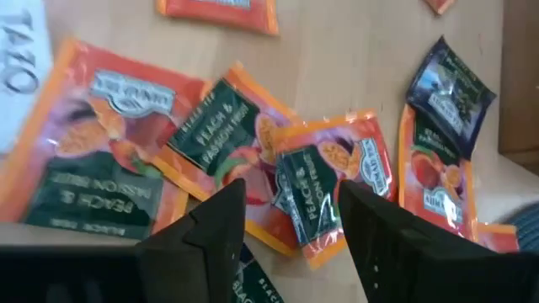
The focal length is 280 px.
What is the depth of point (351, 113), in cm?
16.3
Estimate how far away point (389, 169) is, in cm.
15.6
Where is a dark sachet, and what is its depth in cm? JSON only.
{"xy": [448, 95], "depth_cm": 18.9}
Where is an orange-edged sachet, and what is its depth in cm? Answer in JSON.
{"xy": [81, 185], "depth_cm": 10.3}
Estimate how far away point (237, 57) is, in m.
0.146
